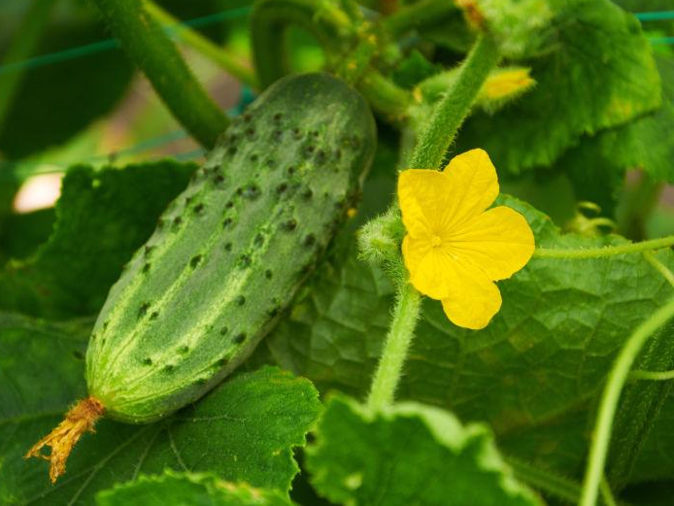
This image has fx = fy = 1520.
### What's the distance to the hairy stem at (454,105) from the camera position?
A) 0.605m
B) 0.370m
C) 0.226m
B

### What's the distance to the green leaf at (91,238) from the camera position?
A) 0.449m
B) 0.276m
A

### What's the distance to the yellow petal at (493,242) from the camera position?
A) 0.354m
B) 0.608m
A

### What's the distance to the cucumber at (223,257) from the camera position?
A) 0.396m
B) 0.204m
A

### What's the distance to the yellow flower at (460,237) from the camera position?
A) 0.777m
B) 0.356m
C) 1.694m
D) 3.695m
B

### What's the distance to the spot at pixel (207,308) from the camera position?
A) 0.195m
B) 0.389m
B

